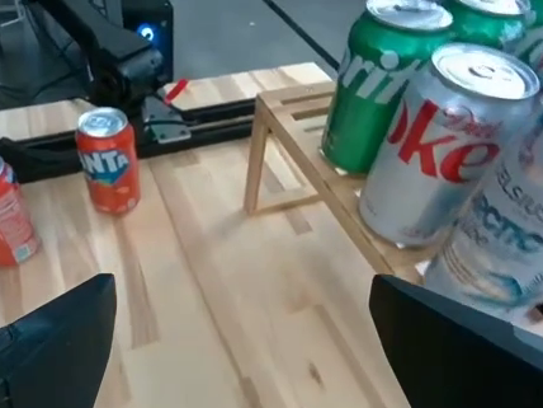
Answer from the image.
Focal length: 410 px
Input: To slide the silver cola can at (467, 102) toward the orange can at (107, 140), which way should I push it, left or right, from the camera's view?
Output: Left
Input: Which way would a fan aimed from the silver cola can at (467, 102) at the orange can at (107, 140) push the air, right or left as seen by the camera?
Output: Left
